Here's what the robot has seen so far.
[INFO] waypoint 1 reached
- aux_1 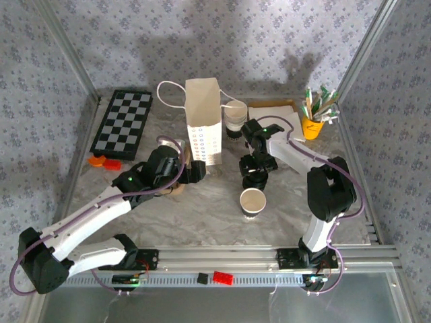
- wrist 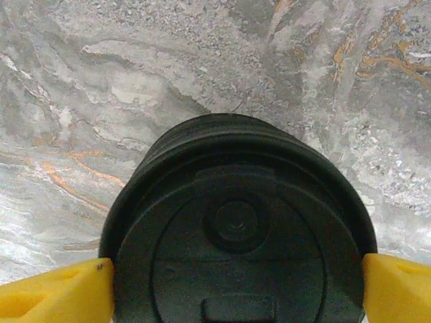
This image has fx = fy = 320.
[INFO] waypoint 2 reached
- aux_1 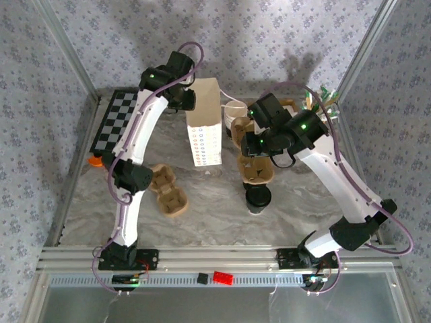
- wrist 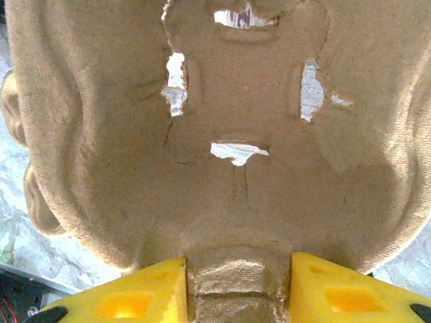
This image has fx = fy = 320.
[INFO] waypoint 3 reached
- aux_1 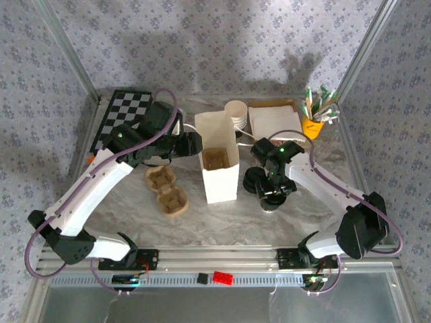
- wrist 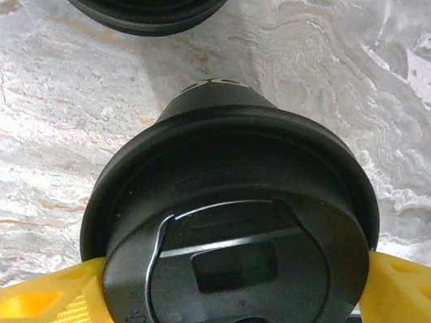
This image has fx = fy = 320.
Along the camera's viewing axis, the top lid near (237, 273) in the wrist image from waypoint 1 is 84 millimeters out.
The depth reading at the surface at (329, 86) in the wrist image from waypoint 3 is 185 millimeters.
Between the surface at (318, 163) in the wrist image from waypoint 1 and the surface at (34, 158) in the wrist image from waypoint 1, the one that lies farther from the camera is the surface at (34, 158) in the wrist image from waypoint 1.
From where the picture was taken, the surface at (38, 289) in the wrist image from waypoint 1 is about 75 millimeters away.
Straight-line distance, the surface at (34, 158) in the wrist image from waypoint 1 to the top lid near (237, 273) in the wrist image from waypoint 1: 124 millimeters.
